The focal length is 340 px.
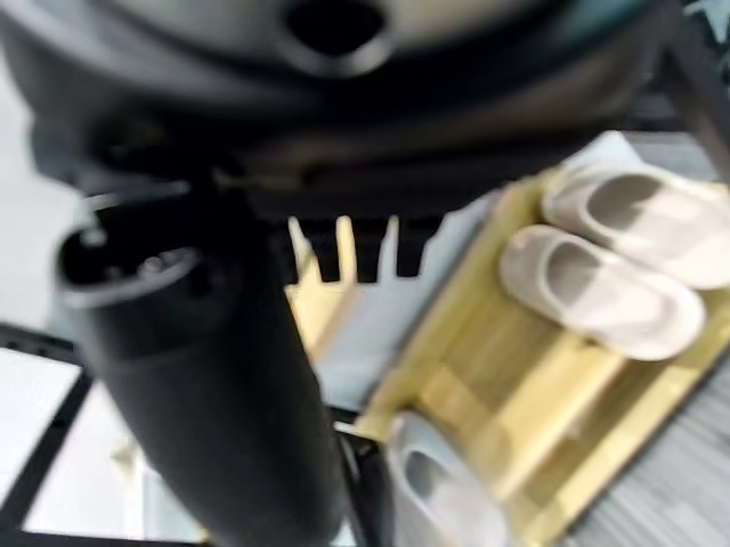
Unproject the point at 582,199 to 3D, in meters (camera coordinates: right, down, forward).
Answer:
(0.252, -0.096, 0.393)

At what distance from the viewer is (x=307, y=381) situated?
73 millimetres

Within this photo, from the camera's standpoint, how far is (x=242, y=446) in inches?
2.46

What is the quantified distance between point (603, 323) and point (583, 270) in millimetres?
65

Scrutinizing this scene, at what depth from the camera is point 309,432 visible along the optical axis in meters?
0.074

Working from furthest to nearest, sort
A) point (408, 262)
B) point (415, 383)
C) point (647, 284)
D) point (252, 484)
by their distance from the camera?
point (415, 383) > point (647, 284) > point (408, 262) > point (252, 484)

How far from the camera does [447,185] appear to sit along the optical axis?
2.43 inches

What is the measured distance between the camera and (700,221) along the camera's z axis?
0.354 meters

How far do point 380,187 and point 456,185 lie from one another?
14 mm

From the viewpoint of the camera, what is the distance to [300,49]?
0.041m

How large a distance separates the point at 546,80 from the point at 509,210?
0.445m

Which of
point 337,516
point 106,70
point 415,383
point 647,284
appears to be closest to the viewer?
point 106,70

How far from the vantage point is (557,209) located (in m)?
0.415

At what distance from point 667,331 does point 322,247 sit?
1.316 ft

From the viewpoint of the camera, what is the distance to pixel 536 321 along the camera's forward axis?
0.495 metres

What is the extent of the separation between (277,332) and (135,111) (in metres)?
0.039

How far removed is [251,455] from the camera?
6.4 cm

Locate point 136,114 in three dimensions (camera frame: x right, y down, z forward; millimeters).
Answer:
(-29, -22, 44)

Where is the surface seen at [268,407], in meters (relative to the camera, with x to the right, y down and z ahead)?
(-0.017, 0.023, 0.063)

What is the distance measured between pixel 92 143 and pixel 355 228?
86mm

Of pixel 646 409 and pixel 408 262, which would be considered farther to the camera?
pixel 646 409

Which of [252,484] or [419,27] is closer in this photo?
[419,27]

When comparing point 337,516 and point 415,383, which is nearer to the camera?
point 337,516
